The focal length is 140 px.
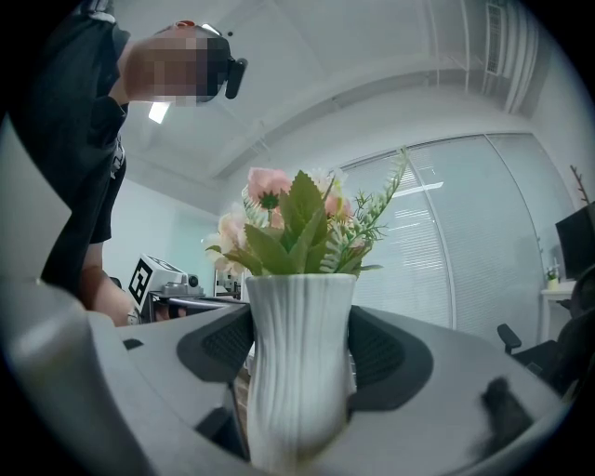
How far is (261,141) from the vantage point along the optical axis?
207.0cm

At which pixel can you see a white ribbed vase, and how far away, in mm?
(300,316), 63 mm

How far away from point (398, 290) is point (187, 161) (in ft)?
12.880

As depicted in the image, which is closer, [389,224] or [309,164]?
[389,224]

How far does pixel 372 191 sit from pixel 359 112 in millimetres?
1396

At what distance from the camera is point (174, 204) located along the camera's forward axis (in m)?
2.025

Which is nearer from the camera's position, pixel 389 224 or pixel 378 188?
pixel 389 224

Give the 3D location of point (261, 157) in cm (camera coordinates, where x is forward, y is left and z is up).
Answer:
(240.8, 69.5, 149.8)

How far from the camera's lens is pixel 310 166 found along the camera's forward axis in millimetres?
1717

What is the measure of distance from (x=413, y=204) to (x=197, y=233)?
3171mm

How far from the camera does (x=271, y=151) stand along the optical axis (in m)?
2.312

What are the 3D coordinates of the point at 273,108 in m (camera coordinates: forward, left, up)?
(1.665, 0.372, 1.939)

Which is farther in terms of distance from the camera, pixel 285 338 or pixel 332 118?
pixel 332 118

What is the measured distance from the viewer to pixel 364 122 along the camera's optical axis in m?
1.446

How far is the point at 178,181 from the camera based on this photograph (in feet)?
7.076

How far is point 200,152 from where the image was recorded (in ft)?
7.214

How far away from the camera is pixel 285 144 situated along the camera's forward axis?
6.991ft

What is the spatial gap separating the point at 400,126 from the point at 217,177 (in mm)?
3507
